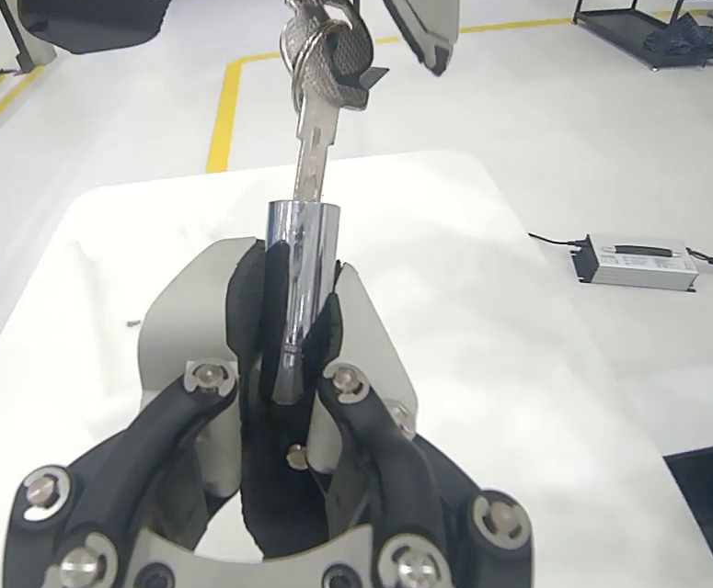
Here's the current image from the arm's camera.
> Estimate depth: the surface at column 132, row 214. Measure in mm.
561 mm.
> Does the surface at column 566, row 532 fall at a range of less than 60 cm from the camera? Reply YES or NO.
YES.
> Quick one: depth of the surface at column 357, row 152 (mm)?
1915 mm.
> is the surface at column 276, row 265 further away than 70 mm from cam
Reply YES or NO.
YES.
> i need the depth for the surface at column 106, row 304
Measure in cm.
44.0 cm.
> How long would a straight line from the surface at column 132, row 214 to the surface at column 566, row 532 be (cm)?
57.1 cm.
